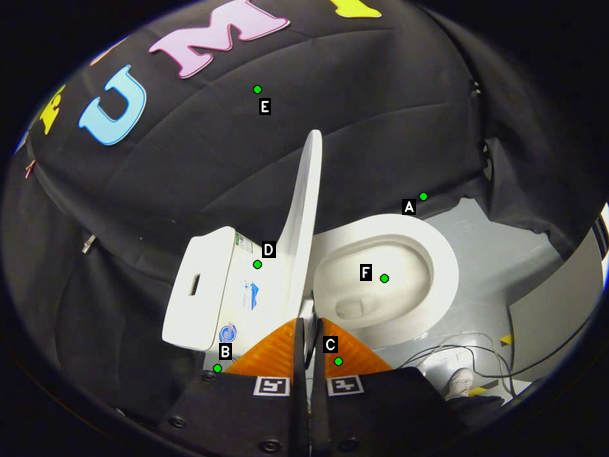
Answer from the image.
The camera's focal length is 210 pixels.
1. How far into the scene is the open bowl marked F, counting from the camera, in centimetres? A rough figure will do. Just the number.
56
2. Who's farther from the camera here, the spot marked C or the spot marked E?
spot marked E
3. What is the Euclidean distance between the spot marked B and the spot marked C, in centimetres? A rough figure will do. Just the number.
128
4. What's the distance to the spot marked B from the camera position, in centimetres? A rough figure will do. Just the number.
88
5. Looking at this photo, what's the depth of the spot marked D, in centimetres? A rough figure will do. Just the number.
56
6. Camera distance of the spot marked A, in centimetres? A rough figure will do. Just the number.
83
